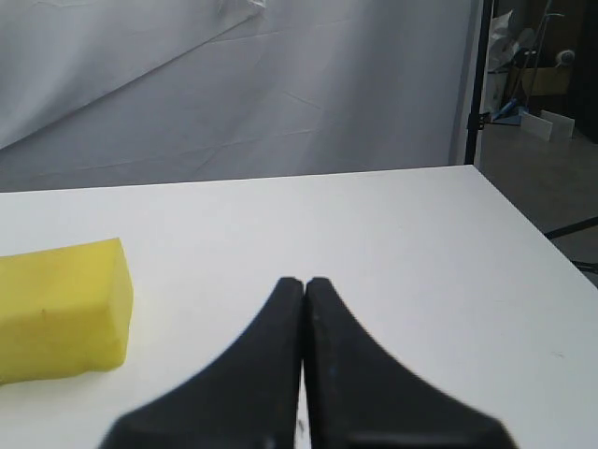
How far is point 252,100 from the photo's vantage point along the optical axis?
1.172 m

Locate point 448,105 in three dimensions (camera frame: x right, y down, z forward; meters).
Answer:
(0.387, -0.260, 1.198)

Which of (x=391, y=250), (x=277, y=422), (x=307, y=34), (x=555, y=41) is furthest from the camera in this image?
(x=555, y=41)

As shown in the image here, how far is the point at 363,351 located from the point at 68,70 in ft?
3.892

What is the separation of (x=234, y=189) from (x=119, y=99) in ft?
2.034

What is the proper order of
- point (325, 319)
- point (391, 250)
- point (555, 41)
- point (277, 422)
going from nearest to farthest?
point (277, 422), point (325, 319), point (391, 250), point (555, 41)

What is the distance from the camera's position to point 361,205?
60.5 centimetres

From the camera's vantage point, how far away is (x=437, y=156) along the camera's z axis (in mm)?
1258

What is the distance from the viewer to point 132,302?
0.445 metres

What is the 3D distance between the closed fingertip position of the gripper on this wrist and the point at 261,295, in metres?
0.332

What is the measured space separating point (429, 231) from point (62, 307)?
1.260ft

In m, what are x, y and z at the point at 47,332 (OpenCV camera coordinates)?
(-0.189, 0.095, 0.349)

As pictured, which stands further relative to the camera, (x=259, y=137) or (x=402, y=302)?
(x=259, y=137)

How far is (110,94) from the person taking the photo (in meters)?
1.119

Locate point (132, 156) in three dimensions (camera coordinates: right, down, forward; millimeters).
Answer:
(-430, -127, 1195)

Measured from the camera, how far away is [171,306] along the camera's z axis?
1.431 ft

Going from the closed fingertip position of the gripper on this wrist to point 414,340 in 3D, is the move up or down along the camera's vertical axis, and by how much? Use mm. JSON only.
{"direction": "down", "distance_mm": 79}

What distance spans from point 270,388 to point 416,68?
46.95 inches

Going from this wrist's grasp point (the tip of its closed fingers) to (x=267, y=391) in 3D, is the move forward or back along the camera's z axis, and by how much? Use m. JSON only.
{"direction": "back", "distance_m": 0.055}

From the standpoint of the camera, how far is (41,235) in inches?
22.28

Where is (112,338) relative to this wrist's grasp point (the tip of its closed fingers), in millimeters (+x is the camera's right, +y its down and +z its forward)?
(-149, 71, 249)

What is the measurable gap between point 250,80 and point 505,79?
2.871 metres

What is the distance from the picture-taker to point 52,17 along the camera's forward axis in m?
1.026

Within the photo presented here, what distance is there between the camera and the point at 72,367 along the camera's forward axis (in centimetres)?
36.7

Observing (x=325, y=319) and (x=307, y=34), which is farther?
(x=307, y=34)

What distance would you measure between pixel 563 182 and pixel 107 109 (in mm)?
2113
